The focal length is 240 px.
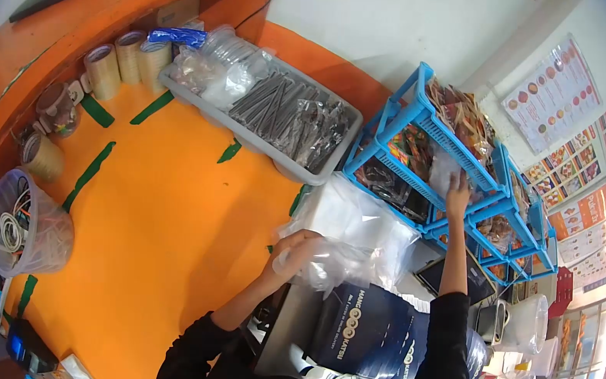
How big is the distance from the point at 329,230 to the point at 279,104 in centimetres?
31.1

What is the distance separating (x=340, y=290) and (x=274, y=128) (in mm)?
363

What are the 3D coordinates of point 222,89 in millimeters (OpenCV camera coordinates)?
(-197, -249, 527)

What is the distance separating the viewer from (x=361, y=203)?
21.29 inches

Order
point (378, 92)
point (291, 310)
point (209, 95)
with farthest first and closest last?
point (378, 92) → point (209, 95) → point (291, 310)

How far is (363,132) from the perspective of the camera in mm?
628

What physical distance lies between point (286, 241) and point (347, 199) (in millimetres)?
226

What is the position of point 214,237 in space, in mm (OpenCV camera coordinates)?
(-175, 96, 444)

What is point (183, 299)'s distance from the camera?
37.5cm

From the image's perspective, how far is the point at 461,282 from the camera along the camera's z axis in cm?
33.2

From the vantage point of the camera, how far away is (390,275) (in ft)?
1.691

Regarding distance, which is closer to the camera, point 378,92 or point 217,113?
point 217,113

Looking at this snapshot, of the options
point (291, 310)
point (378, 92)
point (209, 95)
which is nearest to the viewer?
point (291, 310)

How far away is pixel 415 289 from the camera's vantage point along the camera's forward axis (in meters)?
0.560

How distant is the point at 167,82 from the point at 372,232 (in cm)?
62.8

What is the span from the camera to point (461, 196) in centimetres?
40.4

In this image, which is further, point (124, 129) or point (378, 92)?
point (378, 92)

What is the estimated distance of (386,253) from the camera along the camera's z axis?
530mm

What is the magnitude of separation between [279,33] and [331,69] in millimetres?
196

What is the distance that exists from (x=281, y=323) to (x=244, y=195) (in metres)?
0.287

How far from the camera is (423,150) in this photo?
54.8 cm

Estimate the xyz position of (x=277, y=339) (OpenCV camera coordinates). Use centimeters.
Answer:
(-4.9, 30.4, 41.0)
